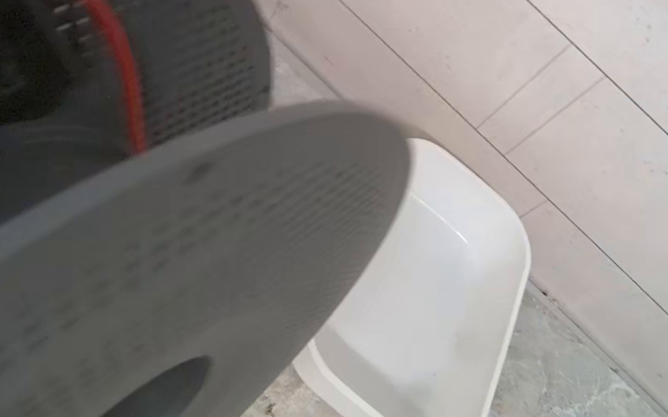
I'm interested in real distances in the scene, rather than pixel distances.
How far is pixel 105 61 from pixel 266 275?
0.062 m

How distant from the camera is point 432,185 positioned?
547mm

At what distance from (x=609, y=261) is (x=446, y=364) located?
20.2 cm

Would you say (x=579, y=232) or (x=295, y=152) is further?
(x=579, y=232)

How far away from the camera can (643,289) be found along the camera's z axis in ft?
1.846

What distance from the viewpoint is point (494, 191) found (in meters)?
0.529

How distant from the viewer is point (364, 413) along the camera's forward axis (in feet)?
1.276

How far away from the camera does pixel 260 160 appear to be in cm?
8.4

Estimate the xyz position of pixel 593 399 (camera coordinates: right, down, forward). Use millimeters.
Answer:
(260, 180, 571)

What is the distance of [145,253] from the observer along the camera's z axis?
0.077 m

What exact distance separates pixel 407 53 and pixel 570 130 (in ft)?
0.542

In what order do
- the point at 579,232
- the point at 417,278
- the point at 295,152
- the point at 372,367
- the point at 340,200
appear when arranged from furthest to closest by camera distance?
1. the point at 579,232
2. the point at 417,278
3. the point at 372,367
4. the point at 340,200
5. the point at 295,152

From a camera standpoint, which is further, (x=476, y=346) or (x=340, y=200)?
(x=476, y=346)

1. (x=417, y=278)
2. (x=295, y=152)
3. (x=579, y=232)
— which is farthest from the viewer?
(x=579, y=232)

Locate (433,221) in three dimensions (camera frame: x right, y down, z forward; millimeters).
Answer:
(99, 14, 561)

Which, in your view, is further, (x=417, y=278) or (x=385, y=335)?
(x=417, y=278)

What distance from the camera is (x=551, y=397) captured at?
545 mm

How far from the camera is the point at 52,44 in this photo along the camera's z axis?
0.105 m

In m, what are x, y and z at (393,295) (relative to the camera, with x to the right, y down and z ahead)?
(0.052, 0.075, 0.506)

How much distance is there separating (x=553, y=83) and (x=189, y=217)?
0.469 metres

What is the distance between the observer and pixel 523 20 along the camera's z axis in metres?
0.466

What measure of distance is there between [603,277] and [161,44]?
1.812 ft

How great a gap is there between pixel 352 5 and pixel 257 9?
1.319ft
